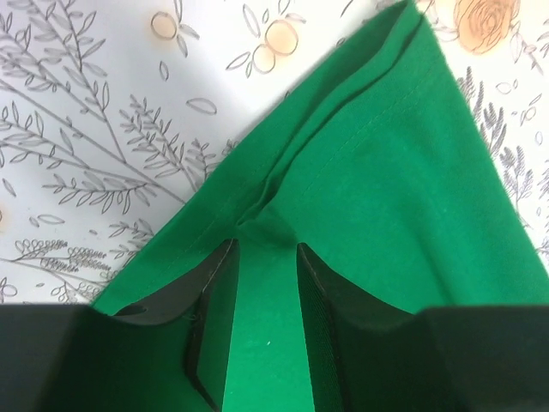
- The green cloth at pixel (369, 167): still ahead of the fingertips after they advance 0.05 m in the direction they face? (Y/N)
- N.
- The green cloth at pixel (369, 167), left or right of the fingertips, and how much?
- 0.047 m to the right, more or less.
